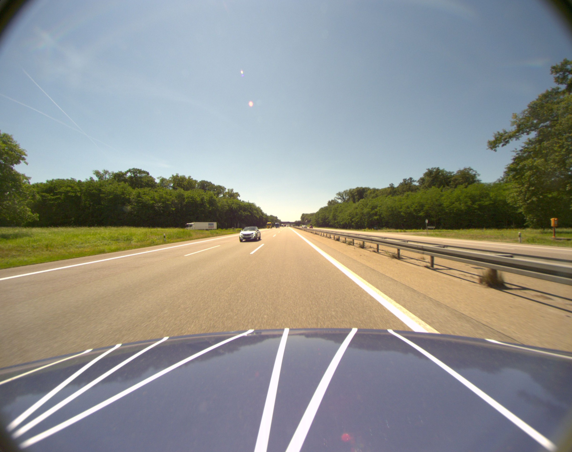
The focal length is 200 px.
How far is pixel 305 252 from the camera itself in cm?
1203

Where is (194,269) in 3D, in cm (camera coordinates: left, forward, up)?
(375, 817, -167)

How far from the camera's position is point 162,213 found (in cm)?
6899

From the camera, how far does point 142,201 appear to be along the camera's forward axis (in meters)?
65.5

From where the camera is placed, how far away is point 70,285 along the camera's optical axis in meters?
6.29

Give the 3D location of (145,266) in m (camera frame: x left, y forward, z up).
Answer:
(6.47, 9.17, -1.74)

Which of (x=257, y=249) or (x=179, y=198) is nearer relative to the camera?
(x=257, y=249)

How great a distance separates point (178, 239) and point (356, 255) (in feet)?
75.3

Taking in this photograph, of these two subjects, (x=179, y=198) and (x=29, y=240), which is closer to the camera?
(x=29, y=240)

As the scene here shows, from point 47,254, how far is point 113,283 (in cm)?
1332

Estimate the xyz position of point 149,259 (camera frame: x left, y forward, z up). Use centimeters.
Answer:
(759, 1111, -174)

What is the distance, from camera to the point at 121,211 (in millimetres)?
62188

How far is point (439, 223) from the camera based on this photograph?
6925 centimetres

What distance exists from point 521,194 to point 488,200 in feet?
130

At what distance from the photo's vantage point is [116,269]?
28.3ft

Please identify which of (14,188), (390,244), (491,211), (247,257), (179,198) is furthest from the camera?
(179,198)

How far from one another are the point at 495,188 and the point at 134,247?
84.7 m

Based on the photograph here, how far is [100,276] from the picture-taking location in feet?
24.3

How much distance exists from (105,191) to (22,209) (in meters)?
56.0

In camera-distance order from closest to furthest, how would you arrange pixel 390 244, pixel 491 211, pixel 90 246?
pixel 390 244, pixel 90 246, pixel 491 211

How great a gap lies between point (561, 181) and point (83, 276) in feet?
151

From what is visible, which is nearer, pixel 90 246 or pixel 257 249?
pixel 257 249

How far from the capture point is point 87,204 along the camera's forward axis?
6311cm
